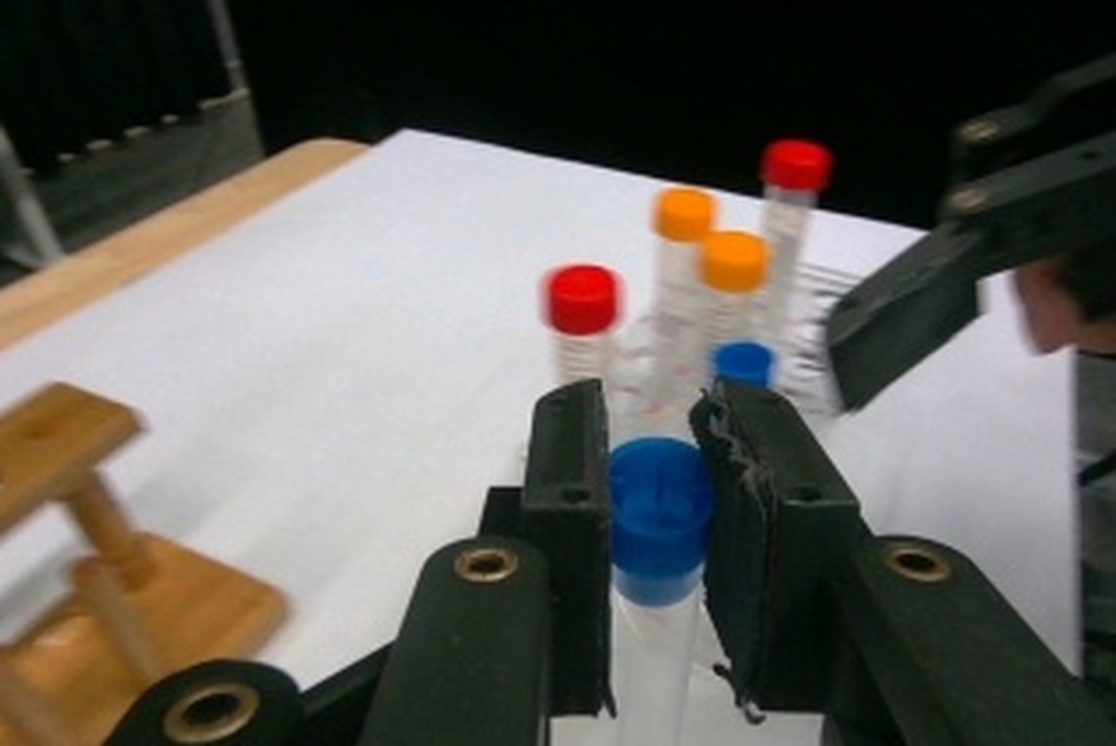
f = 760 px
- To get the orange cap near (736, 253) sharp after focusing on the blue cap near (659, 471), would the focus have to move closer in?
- no
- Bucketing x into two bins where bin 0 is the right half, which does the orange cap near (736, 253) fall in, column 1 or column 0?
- column 0
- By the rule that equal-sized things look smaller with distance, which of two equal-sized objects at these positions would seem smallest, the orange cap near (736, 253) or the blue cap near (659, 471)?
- the orange cap
